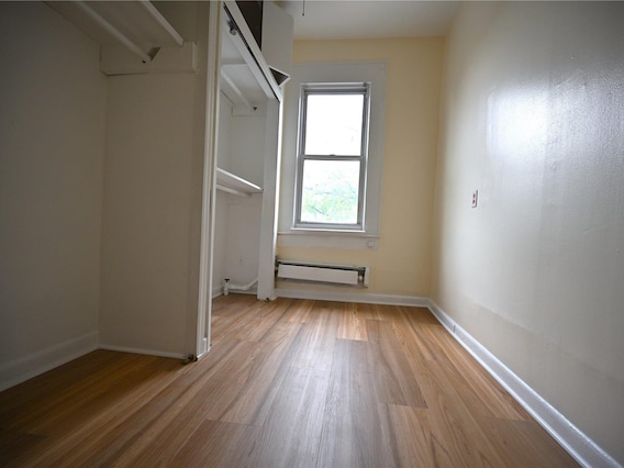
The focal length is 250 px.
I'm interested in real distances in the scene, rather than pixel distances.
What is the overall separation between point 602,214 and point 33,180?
218 cm

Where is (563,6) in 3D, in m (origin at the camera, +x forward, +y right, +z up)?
(0.97, 1.04, 0.94)

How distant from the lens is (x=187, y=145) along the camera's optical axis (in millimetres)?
1344

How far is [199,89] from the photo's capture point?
133 cm

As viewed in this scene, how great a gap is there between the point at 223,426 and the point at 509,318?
137 cm

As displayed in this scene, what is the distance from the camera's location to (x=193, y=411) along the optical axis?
96 centimetres

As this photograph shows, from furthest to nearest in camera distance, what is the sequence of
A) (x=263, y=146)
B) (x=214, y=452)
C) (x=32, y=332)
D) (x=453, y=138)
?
1. (x=263, y=146)
2. (x=453, y=138)
3. (x=32, y=332)
4. (x=214, y=452)

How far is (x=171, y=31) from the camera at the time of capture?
121 cm

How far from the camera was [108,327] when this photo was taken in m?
1.43

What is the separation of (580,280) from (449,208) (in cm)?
141

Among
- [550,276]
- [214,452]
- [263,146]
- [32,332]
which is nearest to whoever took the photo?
[214,452]

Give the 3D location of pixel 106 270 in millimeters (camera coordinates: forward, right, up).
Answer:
(1419, -1119, -201)

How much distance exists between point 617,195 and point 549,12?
924mm

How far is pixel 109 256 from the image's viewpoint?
55.7 inches

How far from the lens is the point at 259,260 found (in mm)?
2654

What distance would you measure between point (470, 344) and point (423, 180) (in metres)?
1.68

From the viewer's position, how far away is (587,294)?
793 mm

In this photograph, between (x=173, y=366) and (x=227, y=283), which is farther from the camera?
(x=227, y=283)

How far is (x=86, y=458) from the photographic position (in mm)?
761

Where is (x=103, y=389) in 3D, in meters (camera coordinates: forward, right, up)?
(1.09, -0.87, -0.65)

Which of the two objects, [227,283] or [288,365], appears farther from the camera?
[227,283]

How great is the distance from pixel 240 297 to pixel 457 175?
241cm
